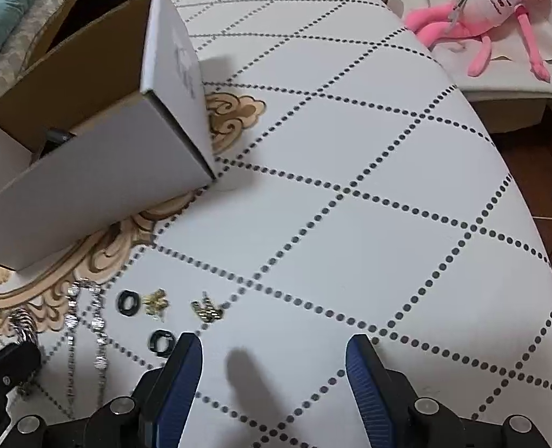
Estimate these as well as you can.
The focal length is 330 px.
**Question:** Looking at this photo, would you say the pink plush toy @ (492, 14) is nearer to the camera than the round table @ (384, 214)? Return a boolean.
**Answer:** False

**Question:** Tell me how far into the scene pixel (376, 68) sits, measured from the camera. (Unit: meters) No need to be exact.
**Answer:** Roughly 0.18 m.

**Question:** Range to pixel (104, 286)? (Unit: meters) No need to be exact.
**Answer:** 0.17 m, roughly.

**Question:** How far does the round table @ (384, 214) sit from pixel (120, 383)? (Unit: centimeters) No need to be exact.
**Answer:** They're about 15 cm apart.

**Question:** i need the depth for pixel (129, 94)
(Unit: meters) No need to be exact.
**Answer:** It's about 0.23 m away.

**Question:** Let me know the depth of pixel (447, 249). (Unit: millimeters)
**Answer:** Depth: 133 mm.

